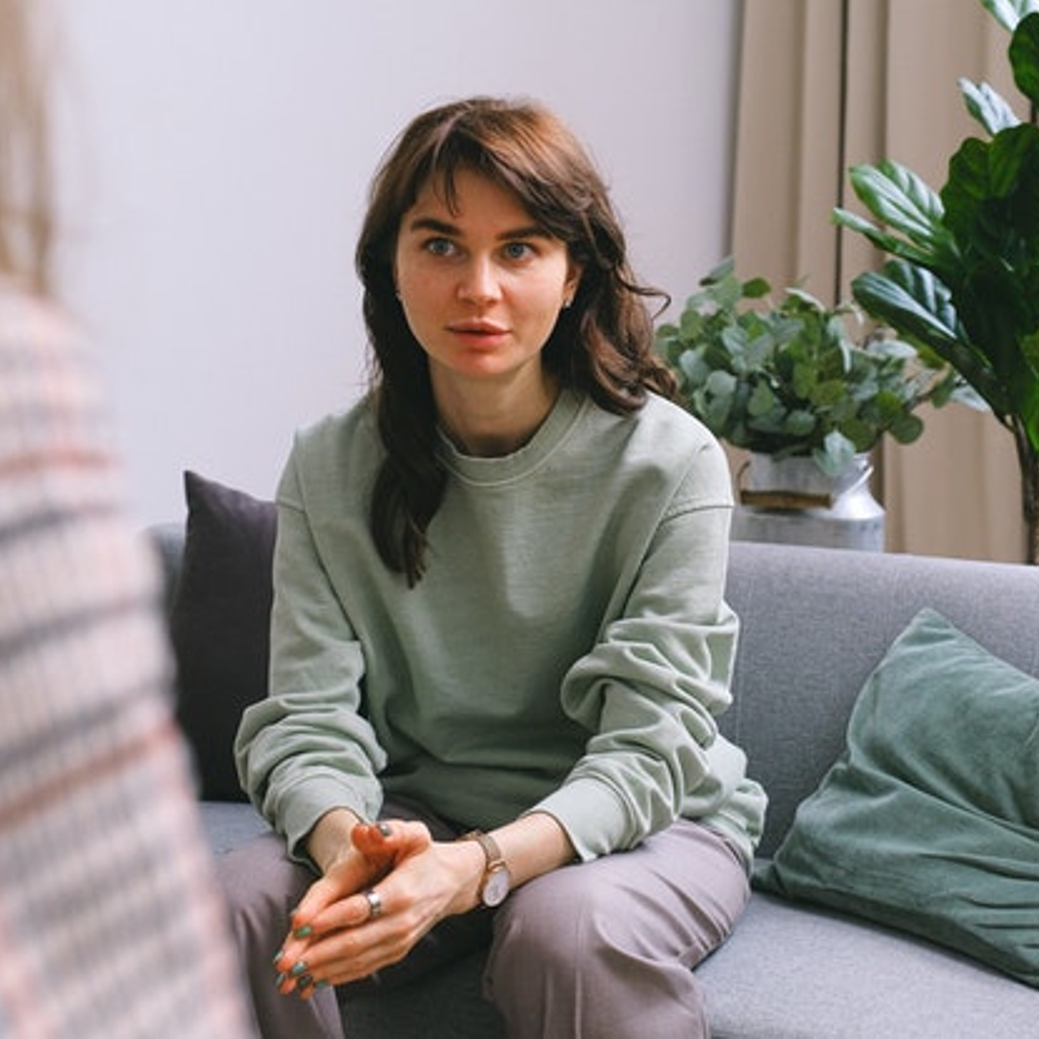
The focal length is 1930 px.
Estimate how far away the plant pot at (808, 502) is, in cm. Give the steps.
Edges: (738, 498), (883, 507)
Physical span ≈ 19.4 cm
Span in the image = √((883 − 738)² + (507 − 498)²) = 145 px
Distance = focal length × physical span / span in the image = 1930 × 19.4 / 145 = 258.2 cm
